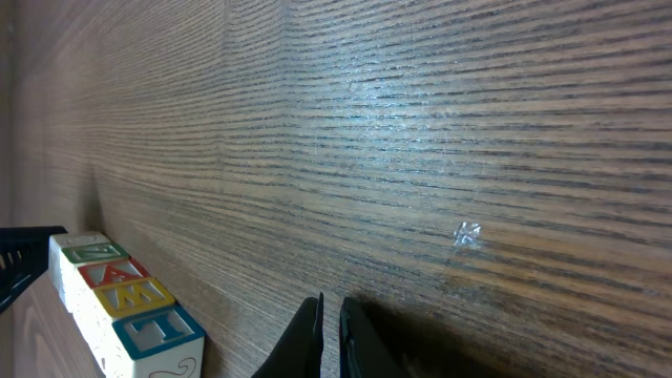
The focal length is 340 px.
Prompt: In the gripper's own frame, where vertically is the animal-marked cube at <160, 334> compared with the gripper's line of pointing?
[a] up: 4.8cm [b] down: 4.8cm
Response: b

Prompt: The gripper needs to line up with the animal-marked cube at <160, 334>; what side-to-side move does that take?
[a] right: 7.5cm [b] left: 7.5cm
Response: b

Prompt: I need the approach-axis distance from the fingertips to the animal-marked cube at <160, 334>.
[a] 2.2cm [b] 3.5cm [c] 0.9cm [d] 1.4cm
Response: b

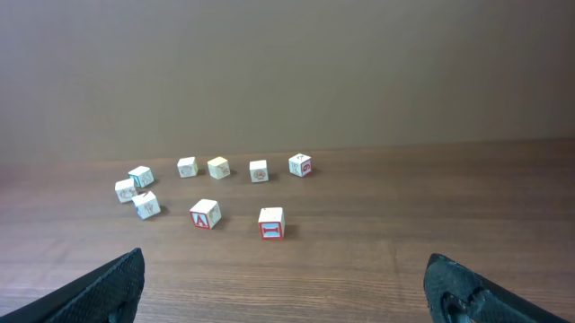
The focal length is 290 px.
Prompt: The gripper needs to line up with the animal-marked cube at <204, 212>; what side-to-side move does that take?
[a] right: 11.4cm [b] left: 11.4cm
Response: b

Prompt: I need the approach-axis distance from the fingertips to the animal-marked cube at <204, 212>.
[a] 26.8cm [b] 13.7cm [c] 52.4cm
Response: a

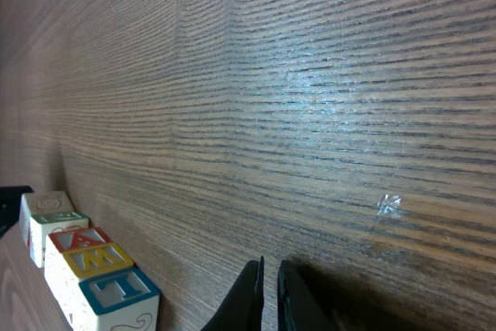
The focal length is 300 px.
Prompt: The gripper needs to line up with the animal-marked cube at <118, 302>; what side-to-side move does that take?
[a] left: 7.2cm [b] right: 7.2cm
Response: a

Prompt: I need the approach-axis distance from the fingertips to the animal-marked cube at <118, 302>.
[a] 5.7cm [b] 23.4cm [c] 2.8cm [d] 11.6cm
Response: c

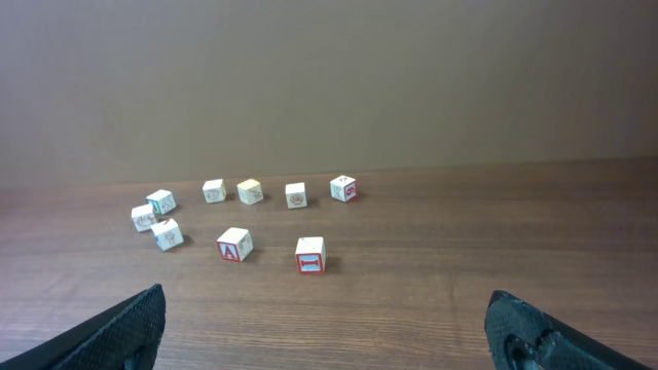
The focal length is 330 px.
Prompt: The gripper needs to line up with the animal-marked cube at <233, 242>; what side-to-side move does that take?
[a] left: 11.4cm [b] right: 11.4cm
Response: a

Prompt: I need the approach-axis distance from the fingertips to the animal-marked cube at <233, 242>.
[a] 9.9cm [b] 16.3cm [c] 26.9cm
Response: c

